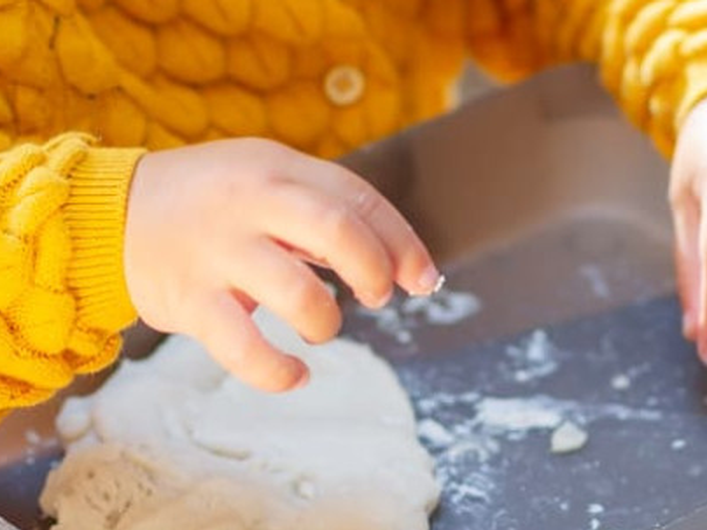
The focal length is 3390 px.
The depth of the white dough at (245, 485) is 112.8cm.
